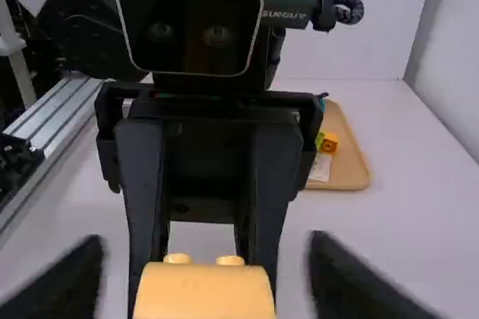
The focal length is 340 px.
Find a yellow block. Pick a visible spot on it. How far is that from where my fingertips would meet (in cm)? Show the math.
Where the fingertips would meet: pixel (208, 252), depth ≈ 9.5 cm
Yellow block: pixel (181, 296), depth ≈ 7.7 cm
Ahead = object depth - fingertip depth = 7.7 - 9.5 = -1.8 cm
Right of the fingertips ≈ -0.6 cm
Down from the fingertips ≈ 0.4 cm
Distance = √(ahead² + right² + down²) = √((-1.8)² + (-0.6)² + 0.4²) = 1.9 cm
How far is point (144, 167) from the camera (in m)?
0.122
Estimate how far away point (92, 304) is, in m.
0.085
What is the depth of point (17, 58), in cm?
115.5
